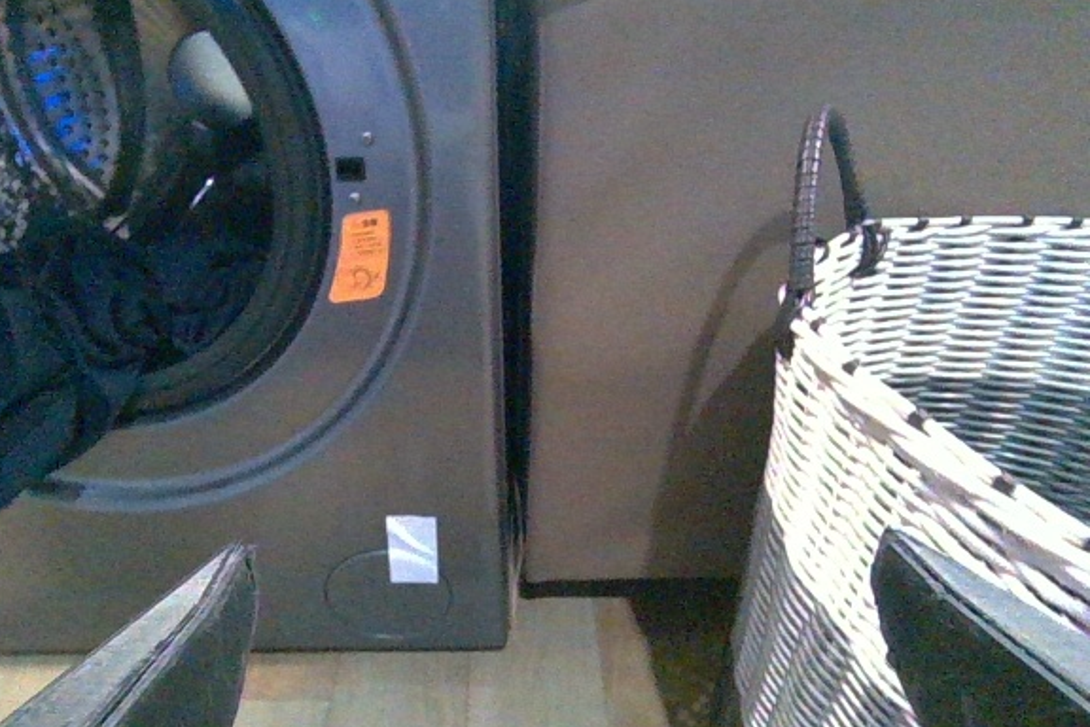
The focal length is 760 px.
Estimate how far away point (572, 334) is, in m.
0.43
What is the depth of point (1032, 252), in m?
0.39
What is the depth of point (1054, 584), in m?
0.21
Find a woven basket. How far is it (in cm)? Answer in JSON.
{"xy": [931, 375], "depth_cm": 43.3}
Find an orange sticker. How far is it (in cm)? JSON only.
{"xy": [360, 281], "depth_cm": 41.1}
